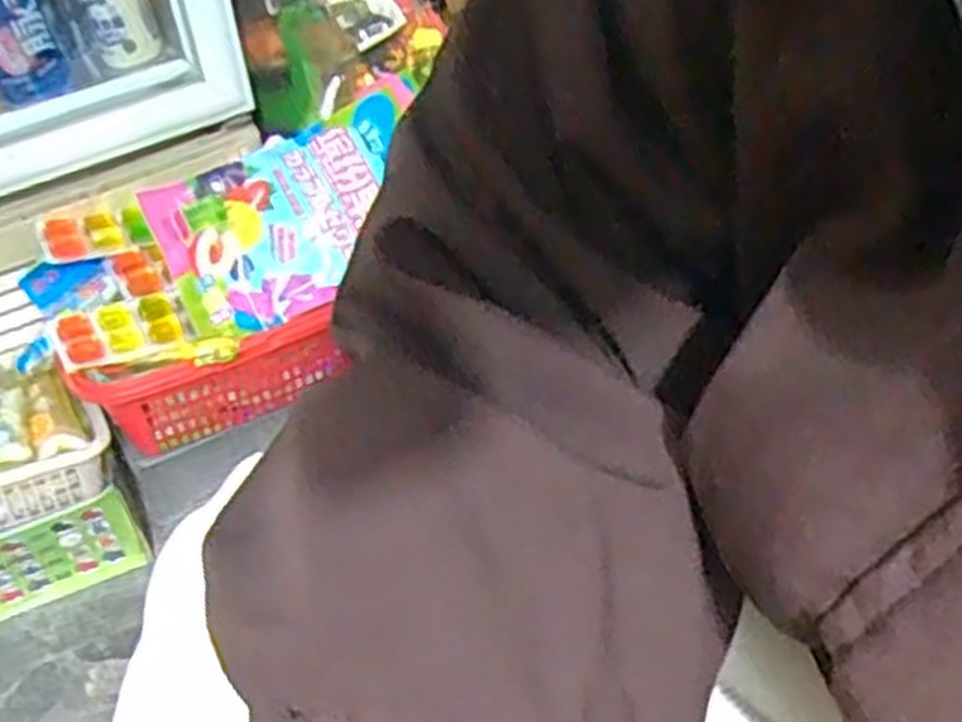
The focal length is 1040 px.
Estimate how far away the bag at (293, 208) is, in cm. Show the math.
Endpoints: (143, 218), (414, 91)
Actual size: about 26.1 cm
Apparent size = sqrt((414 - 143)^2 + (218 - 91)^2) = 299 px
Depth = focal length * actual size / apparent size = 1040 * 26.1 / 299 = 90.8 cm
